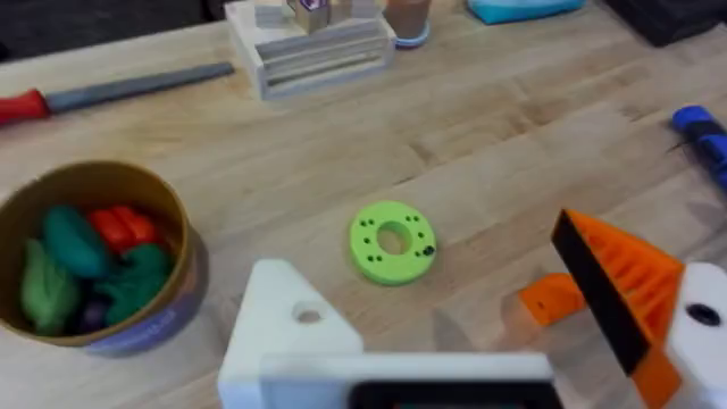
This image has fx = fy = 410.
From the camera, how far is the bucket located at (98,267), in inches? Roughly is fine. 11 inches.
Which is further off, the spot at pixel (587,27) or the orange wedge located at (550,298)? The spot at pixel (587,27).
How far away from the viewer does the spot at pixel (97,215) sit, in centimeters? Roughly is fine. 34 centimeters.
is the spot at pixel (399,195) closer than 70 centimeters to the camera Yes.
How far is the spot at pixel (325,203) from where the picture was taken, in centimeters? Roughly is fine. 45 centimeters.
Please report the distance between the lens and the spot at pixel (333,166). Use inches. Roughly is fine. 19 inches.
